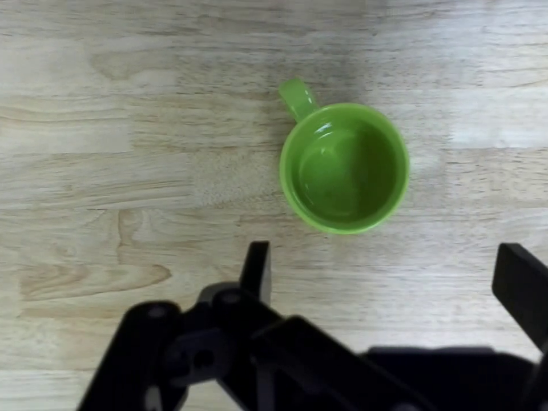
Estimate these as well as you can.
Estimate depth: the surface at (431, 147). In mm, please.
351
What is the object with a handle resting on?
a light wooden surface
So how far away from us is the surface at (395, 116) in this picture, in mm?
354
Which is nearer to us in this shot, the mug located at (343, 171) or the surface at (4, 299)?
mug located at (343, 171)
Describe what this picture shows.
A green mug seen from above stands on a pale wooden surface, with the black parts of a gripper along the bottom and right edge of the view.
